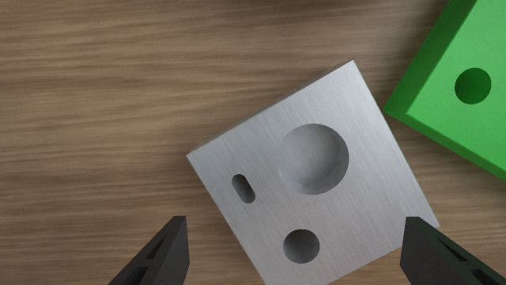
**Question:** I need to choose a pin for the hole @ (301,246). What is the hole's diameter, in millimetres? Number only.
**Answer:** 17

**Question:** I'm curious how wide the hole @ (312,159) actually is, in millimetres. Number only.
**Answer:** 32

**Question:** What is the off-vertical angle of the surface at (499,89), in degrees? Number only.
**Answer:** 90

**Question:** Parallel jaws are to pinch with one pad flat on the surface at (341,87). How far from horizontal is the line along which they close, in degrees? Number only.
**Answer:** 90

